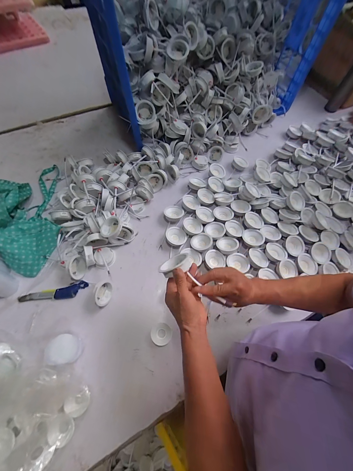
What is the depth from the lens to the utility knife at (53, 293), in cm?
58.8
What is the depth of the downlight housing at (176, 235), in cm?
68.4
